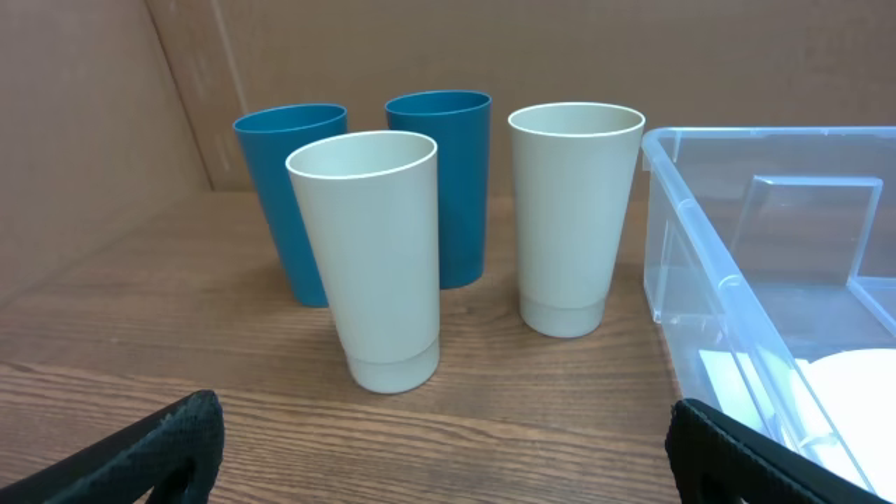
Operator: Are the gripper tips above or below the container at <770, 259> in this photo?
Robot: In the photo, the gripper tips are below the container at <770, 259>.
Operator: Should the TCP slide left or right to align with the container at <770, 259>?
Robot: From what I can see, right.
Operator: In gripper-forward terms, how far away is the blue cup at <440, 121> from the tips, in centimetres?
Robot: Something like 28.6 cm.
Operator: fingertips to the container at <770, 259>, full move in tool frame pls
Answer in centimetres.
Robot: The gripper should go 28.9 cm to the right, 11.1 cm down and 29.2 cm forward.
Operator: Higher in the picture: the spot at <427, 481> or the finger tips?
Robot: In the picture, the finger tips appear higher than the spot at <427, 481>.
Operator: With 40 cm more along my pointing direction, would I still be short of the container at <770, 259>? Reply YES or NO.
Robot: NO
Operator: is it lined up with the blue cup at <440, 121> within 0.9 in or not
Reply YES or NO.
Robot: YES
